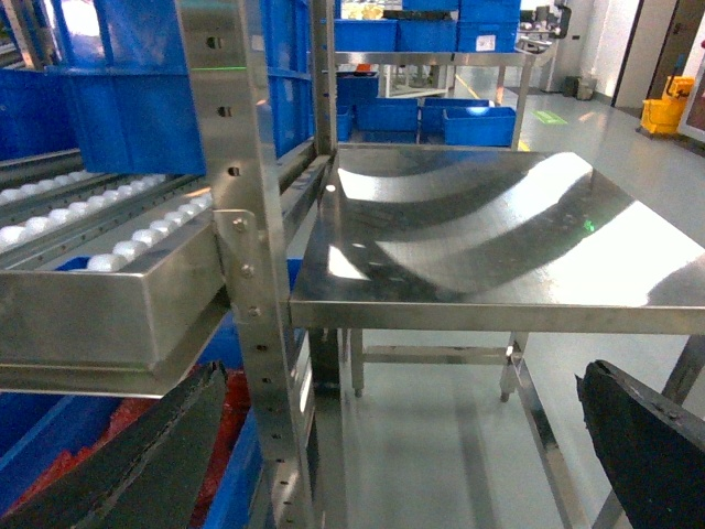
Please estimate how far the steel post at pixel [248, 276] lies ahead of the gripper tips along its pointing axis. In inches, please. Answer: That'd be 11.5 in.
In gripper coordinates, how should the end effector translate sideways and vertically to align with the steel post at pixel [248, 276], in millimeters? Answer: It's 121 mm to the left and 146 mm down.
